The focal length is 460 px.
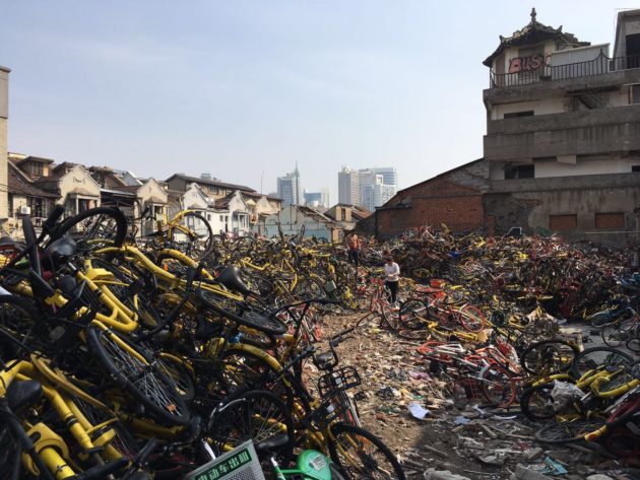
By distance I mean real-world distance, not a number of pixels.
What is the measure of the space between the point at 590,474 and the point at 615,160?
92.0ft

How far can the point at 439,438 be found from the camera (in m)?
5.17

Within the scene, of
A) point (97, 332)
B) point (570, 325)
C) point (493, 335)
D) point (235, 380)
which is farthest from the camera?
point (570, 325)

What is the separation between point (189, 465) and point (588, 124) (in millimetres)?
30164

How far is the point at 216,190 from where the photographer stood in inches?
2071

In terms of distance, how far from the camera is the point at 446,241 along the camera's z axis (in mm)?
19703

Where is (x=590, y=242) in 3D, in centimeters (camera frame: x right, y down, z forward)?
(1521, 11, 2567)

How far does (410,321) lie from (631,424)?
5.36 m

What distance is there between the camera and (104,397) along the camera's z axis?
324cm

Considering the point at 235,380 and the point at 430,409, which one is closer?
the point at 235,380

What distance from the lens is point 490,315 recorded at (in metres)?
10.0

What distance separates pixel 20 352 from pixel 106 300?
2.33 feet

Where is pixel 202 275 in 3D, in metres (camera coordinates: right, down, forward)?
(-1.23, 0.37, 4.79)

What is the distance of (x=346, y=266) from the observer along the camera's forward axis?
13.8m

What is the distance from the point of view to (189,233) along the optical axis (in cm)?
816

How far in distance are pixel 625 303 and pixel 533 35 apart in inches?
1040

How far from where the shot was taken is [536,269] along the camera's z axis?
12.6 meters

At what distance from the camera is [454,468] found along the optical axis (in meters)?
4.57

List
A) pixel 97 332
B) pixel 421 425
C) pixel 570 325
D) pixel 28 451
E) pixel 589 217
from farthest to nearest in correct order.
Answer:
pixel 589 217
pixel 570 325
pixel 421 425
pixel 97 332
pixel 28 451

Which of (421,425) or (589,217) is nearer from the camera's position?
(421,425)

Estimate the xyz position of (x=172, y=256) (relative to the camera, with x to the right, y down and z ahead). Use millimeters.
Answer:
(-1665, 183, 5148)

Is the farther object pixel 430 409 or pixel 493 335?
pixel 493 335

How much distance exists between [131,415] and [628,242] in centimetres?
2757
